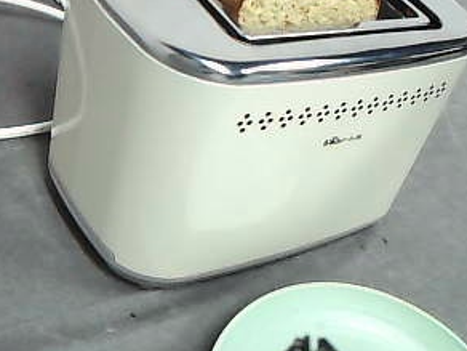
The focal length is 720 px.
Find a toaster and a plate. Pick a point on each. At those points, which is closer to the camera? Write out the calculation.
Toaster: pixel (215, 149), depth ≈ 38.5 cm
Plate: pixel (392, 342), depth ≈ 48.1 cm
Depths: 38.5 < 48.1
Answer: toaster
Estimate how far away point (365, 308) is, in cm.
48.7
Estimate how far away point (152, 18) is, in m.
0.36
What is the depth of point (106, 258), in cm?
45.0
